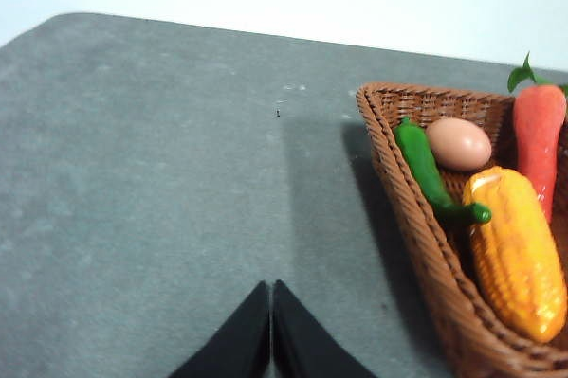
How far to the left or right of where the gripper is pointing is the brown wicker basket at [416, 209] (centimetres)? Right 8.2 cm
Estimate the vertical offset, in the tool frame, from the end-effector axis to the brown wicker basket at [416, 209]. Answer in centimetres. Down 2.7 cm
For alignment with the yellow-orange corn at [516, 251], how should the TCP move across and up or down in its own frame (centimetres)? Right 13.8 cm; down 4.8 cm
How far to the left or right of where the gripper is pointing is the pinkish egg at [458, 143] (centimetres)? Right 15.9 cm
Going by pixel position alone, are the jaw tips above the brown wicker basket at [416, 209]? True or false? False
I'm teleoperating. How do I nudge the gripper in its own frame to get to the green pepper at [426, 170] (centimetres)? Right 12.0 cm; down 3.4 cm; forward 21.7 cm
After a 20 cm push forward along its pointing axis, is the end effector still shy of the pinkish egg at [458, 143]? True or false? True
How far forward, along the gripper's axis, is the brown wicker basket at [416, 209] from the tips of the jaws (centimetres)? 12.4 cm
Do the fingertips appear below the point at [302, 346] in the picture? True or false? False
